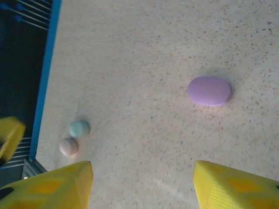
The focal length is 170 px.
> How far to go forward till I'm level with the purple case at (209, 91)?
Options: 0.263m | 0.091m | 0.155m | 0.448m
0.155m
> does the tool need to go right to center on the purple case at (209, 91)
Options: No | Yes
Yes
